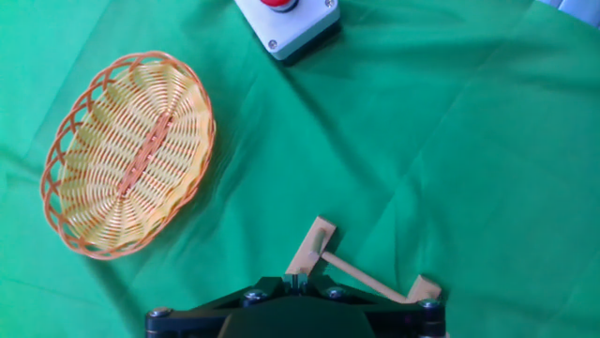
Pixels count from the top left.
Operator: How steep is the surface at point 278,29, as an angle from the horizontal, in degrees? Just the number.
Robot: 3
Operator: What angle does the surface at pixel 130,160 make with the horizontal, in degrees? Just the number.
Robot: 3
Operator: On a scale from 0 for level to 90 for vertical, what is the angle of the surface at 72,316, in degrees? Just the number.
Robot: 0
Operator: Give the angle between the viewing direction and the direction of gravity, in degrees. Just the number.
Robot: 9
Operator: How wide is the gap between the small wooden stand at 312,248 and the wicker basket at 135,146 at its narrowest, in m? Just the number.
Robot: 0.12
